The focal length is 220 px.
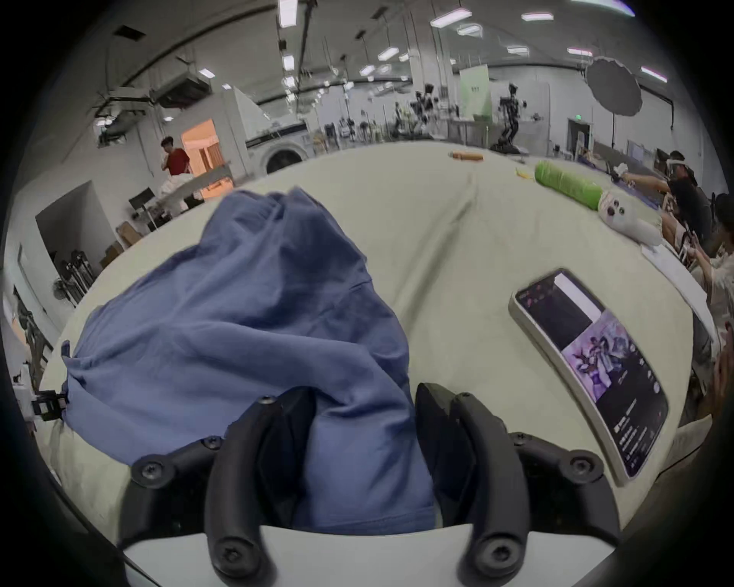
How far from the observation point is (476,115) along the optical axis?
3263 mm

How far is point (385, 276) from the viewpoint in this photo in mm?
164

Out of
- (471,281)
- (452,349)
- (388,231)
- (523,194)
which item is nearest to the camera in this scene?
(452,349)

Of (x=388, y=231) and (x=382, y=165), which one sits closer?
(x=388, y=231)

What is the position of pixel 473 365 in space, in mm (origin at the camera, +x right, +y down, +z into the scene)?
(57, 38, 103)

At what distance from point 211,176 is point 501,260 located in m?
2.288

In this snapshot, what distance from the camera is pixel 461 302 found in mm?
134

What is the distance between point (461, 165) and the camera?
407 millimetres

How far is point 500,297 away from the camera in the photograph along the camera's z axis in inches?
5.18

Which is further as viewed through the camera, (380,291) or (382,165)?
(382,165)

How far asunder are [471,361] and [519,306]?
0.052 meters

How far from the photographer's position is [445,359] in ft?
0.358

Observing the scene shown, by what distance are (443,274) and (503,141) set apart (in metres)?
4.378

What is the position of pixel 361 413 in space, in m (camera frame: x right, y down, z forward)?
(-0.003, 0.057, 0.094)

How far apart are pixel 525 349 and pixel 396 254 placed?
0.123 metres

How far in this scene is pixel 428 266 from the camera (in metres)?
0.164

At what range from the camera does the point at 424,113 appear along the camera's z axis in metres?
3.685

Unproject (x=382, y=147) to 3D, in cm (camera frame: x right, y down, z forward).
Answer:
(6.0, -58.9, 74.7)

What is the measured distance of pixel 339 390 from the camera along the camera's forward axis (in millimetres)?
98

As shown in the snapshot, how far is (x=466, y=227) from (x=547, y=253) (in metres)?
0.086

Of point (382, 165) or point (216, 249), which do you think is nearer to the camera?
point (216, 249)

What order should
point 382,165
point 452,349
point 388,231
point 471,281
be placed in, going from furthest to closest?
1. point 382,165
2. point 388,231
3. point 471,281
4. point 452,349

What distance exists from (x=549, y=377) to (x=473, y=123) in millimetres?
5540
